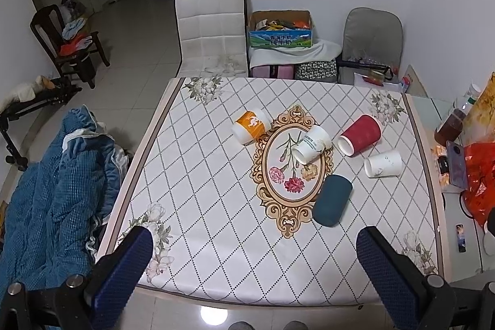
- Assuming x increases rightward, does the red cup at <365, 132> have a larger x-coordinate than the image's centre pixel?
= yes
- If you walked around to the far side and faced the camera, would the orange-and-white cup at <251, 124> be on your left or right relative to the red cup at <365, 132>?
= right
